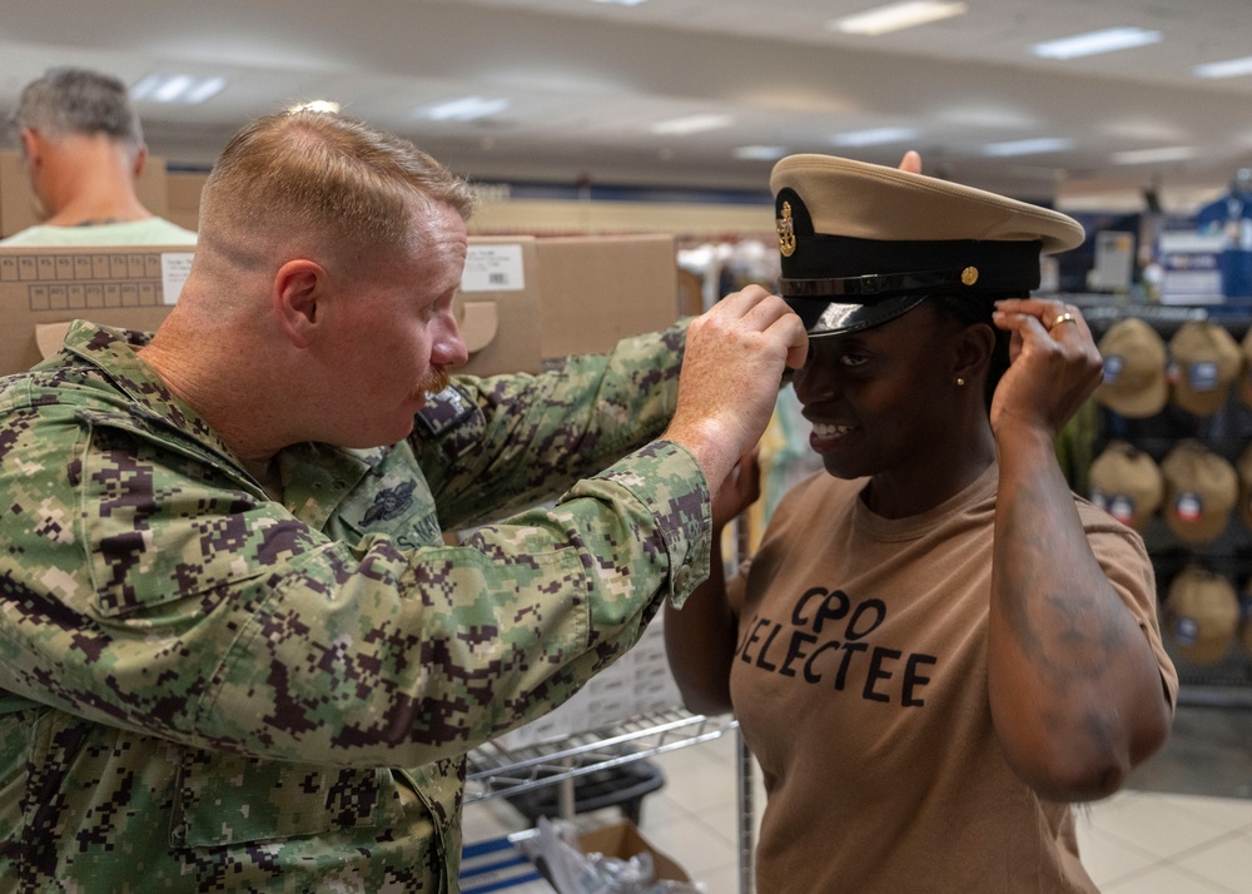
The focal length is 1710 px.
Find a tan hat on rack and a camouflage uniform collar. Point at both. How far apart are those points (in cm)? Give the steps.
Tan hat on rack: pixel (1198, 491), depth ≈ 318.4 cm
Camouflage uniform collar: pixel (177, 411), depth ≈ 121.4 cm
Gap across the image ≈ 139.3 cm
Depth gap = 318.4 - 121.4 = 197.0 cm
Straight-line distance = √(gap across the image² + depth gap²) = √(139.3² + 197.0²) = 241.3 cm
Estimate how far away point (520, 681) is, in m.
1.151
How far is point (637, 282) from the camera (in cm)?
177.9
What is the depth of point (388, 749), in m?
1.136
